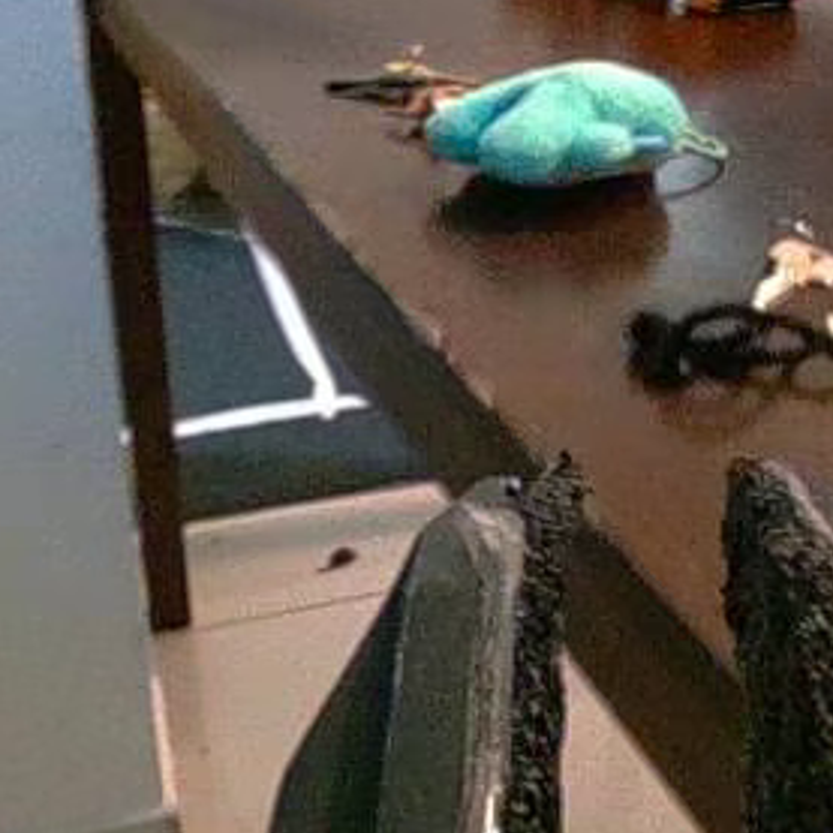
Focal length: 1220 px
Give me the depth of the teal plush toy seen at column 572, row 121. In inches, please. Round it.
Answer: around 18 inches
